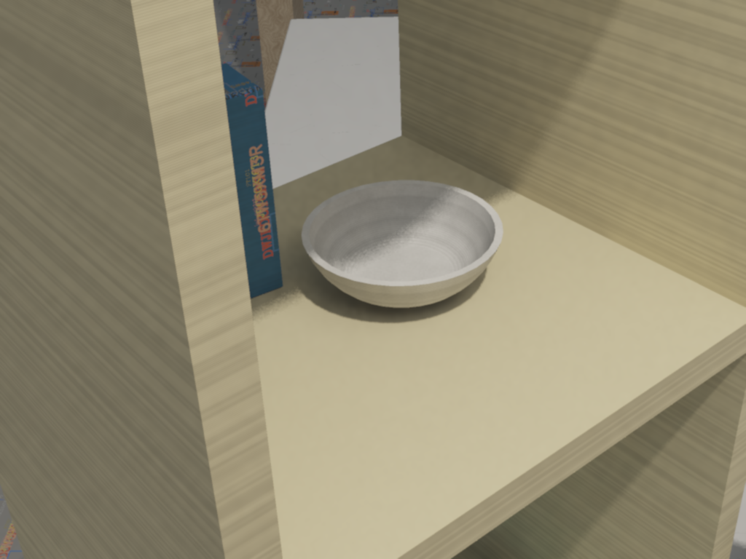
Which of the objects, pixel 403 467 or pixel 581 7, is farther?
pixel 581 7

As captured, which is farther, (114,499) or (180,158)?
(114,499)

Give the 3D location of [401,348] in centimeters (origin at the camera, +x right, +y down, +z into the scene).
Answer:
(1.1, 2.6, 40.7)

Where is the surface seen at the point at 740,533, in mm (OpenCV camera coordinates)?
(241, 167, 709)

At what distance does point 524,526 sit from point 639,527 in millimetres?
94

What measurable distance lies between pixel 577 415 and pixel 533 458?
27 millimetres

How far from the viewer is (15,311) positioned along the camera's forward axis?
1.116ft

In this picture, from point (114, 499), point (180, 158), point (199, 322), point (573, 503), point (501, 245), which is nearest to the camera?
point (180, 158)

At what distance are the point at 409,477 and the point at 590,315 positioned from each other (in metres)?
0.112

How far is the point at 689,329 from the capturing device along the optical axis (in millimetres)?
410

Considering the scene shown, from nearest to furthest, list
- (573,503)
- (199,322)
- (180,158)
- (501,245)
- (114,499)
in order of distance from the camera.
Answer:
(180,158)
(199,322)
(114,499)
(501,245)
(573,503)

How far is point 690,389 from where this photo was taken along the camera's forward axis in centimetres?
40.5

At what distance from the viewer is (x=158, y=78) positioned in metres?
0.200

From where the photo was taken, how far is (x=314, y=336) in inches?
16.35

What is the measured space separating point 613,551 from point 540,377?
0.656 feet

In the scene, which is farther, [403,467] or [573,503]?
[573,503]

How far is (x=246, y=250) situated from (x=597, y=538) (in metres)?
0.256

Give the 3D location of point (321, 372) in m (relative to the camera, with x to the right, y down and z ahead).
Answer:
(-0.019, 0.034, 0.397)

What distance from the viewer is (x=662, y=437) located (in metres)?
0.487

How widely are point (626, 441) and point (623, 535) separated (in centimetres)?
6.0

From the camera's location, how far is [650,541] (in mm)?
523

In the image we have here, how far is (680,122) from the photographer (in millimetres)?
410

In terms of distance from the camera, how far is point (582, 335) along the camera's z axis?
41.0cm
